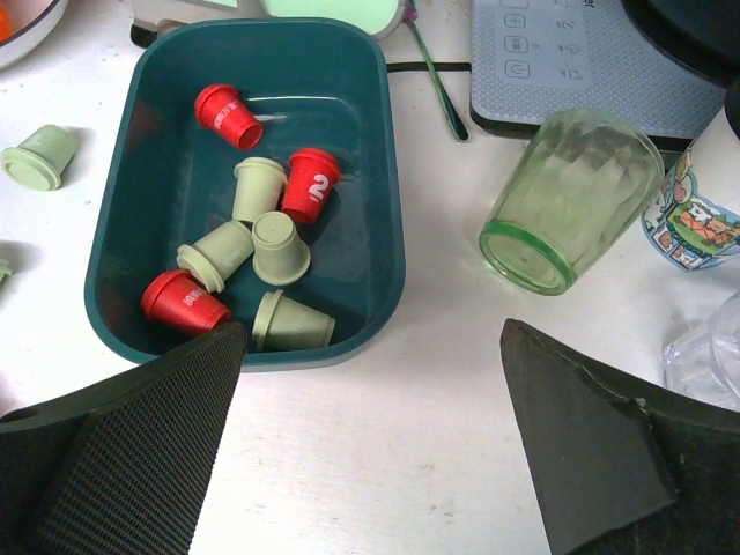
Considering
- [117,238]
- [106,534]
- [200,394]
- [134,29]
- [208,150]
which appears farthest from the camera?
[134,29]

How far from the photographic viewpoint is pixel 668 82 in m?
0.32

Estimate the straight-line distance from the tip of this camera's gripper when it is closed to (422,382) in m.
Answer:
0.14

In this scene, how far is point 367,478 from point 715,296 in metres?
0.26

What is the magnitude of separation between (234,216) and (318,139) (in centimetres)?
9.6

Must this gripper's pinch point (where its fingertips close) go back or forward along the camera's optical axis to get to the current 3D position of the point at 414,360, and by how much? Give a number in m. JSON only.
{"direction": "forward", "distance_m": 0.131}

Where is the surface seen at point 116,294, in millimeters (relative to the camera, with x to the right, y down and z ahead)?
(-138, 7, 241)

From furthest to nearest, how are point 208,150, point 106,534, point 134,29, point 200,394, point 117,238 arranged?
point 134,29 → point 208,150 → point 117,238 → point 200,394 → point 106,534

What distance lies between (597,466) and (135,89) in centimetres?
31.4

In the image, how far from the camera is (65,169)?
335 millimetres

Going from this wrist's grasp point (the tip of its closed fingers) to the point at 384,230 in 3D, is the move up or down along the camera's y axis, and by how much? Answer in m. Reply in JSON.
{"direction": "up", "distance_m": 0.047}

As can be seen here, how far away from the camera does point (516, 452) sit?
0.26 meters

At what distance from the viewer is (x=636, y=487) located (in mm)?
75

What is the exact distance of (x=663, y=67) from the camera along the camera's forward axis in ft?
1.06

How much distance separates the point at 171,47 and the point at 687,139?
13.84 inches

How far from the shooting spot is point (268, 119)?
35.1cm

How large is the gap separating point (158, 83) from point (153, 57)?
0.02 metres

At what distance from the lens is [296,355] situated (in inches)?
8.45

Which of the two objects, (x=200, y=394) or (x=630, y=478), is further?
(x=200, y=394)

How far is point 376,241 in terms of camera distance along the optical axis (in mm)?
294

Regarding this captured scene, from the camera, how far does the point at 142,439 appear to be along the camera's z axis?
0.280ft

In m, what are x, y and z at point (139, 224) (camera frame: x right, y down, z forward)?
(-0.142, -0.034, 0.273)

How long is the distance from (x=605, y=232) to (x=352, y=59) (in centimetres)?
20.7

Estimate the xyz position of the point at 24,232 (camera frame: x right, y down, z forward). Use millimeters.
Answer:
(-243, -33, 312)

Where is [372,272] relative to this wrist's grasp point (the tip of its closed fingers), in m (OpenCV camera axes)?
(0.005, -0.023, 0.147)

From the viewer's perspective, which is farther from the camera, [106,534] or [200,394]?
[200,394]

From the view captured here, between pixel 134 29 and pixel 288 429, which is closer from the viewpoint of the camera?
pixel 288 429
